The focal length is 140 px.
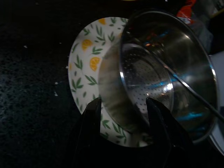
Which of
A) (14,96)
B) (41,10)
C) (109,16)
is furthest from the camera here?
(109,16)

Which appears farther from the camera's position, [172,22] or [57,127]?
[172,22]

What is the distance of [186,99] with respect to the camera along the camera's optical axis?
20.9 centimetres

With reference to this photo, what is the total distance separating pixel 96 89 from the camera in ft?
0.55

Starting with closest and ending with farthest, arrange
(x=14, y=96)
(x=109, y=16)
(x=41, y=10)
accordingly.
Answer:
(x=14, y=96)
(x=41, y=10)
(x=109, y=16)

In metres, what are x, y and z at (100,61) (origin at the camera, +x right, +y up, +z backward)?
(-0.015, 0.025, -0.178)

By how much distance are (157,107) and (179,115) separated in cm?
12.9

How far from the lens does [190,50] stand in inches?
8.34

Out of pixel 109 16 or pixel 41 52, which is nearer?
pixel 41 52

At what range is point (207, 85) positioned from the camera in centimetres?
20.0

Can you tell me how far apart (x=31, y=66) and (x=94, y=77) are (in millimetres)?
66

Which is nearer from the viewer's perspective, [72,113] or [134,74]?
[72,113]

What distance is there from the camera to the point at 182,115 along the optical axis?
0.20 metres

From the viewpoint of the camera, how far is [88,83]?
6.42 inches

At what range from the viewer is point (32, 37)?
14.6 cm

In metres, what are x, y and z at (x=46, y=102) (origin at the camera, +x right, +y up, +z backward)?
(-0.063, -0.020, -0.136)

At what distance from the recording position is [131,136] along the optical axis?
0.17 m

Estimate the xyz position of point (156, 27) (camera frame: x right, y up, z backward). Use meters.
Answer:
(0.062, 0.074, -0.197)

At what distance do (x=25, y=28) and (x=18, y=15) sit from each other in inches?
0.62

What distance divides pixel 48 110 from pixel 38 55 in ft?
0.19

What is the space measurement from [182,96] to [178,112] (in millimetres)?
25

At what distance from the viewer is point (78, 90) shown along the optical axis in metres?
0.15

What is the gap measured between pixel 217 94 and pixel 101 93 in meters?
0.15
